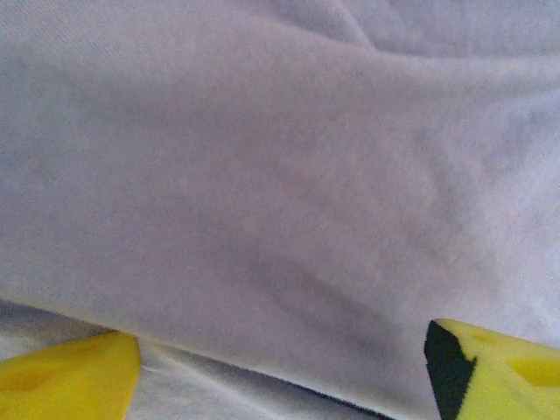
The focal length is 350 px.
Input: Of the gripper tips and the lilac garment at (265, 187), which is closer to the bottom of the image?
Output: the gripper tips
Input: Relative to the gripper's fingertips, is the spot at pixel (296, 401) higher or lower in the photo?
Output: lower
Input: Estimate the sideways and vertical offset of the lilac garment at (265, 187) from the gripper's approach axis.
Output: left 0.2 in, up 1.6 in
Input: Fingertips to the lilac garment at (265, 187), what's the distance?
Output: about 1.6 in
